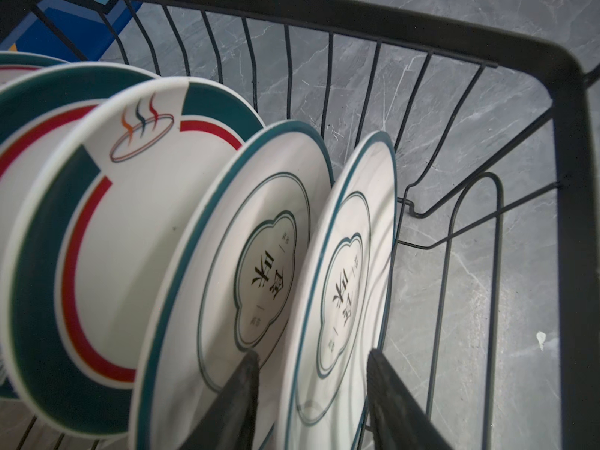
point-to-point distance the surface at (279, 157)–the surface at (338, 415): 14.7 cm
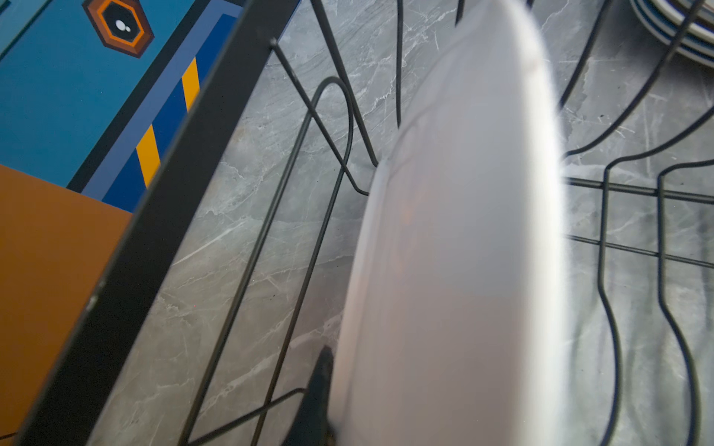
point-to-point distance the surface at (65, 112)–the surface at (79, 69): 3.4 cm
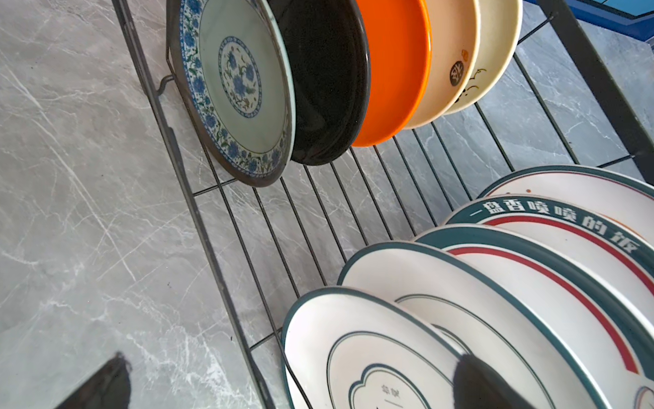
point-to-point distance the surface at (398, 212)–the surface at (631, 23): 66.1 cm
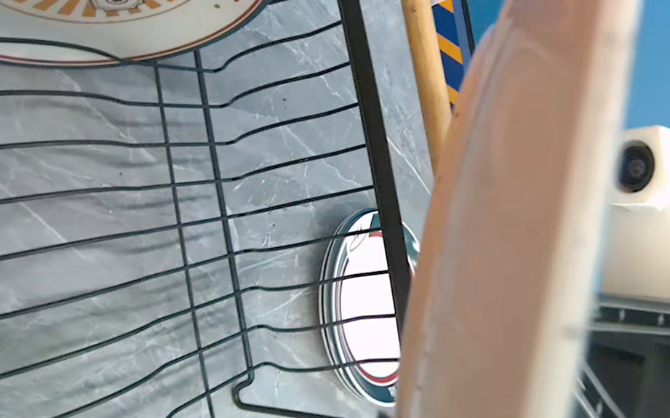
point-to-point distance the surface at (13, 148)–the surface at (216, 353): 18.0 cm
